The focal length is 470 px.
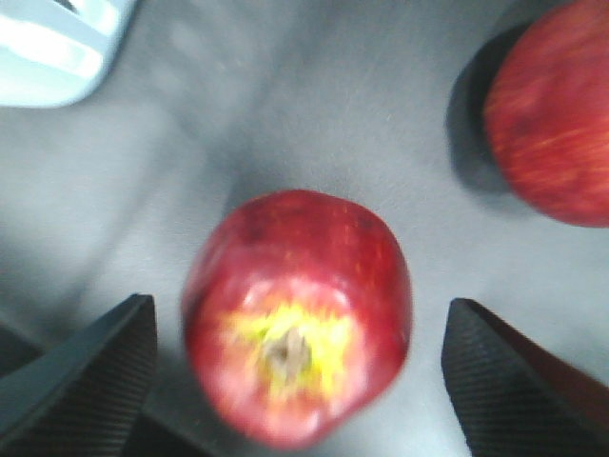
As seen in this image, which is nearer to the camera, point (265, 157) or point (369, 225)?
point (369, 225)

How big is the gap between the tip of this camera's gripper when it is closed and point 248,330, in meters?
0.02

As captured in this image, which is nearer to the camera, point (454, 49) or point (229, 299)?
point (229, 299)

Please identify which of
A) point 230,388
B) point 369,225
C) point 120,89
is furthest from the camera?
point 120,89

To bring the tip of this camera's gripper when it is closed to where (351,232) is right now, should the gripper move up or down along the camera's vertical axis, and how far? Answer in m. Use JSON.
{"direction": "up", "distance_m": 0.024}

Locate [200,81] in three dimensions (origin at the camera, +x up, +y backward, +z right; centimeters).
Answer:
(5.0, -18.2, -4.1)

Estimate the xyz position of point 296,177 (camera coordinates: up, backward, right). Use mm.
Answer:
(13, -186, -5)

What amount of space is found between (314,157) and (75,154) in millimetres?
92

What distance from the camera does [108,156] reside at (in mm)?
184

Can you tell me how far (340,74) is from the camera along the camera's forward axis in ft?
0.60

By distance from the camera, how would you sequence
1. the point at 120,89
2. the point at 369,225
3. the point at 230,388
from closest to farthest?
the point at 230,388 < the point at 369,225 < the point at 120,89

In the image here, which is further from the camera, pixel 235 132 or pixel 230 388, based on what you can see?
pixel 235 132

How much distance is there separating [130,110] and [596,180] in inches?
6.18

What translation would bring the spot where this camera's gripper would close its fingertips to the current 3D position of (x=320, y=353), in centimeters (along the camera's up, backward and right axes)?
(-0.6, -0.1, 0.3)

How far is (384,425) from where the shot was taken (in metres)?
0.20

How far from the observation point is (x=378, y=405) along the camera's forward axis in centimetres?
19.8

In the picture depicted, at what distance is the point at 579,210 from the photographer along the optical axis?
13.6 cm

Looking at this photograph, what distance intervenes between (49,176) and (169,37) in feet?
0.23

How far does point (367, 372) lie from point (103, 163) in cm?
12.9

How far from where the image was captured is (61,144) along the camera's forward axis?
0.18 meters

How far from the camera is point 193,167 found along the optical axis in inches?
7.29

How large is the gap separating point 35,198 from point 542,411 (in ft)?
0.60

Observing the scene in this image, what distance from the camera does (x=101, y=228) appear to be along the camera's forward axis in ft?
0.61

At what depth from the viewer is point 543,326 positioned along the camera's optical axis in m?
0.20

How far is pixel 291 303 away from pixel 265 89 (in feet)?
0.31

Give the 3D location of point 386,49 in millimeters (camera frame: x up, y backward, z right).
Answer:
(62, -182, 30)

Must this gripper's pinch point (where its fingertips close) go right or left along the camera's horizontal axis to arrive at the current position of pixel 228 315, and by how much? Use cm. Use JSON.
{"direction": "left", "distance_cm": 2.1}
